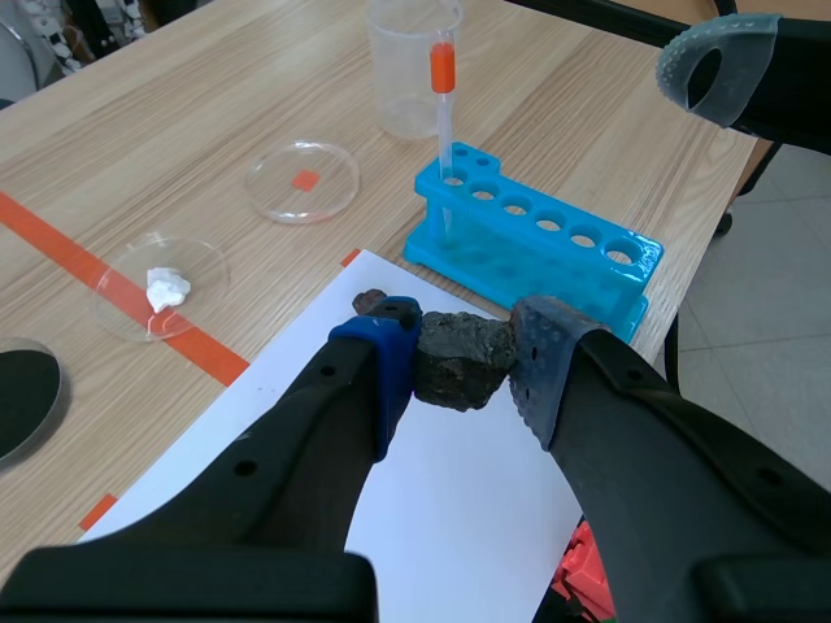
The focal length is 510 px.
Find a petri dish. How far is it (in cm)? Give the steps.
Pixel: (301, 182)
Opposite edges: (246, 182), (359, 182)
Span in the image = 359 - 246 = 113 px
Physical span ≈ 9.3 cm
Depth = focal length * physical span / span in the image = 510 * 9.3 / 113 = 42.0 cm
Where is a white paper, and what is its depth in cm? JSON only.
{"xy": [465, 519], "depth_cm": 26.8}
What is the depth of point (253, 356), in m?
0.324
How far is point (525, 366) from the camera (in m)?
0.140
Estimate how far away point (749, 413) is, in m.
1.023
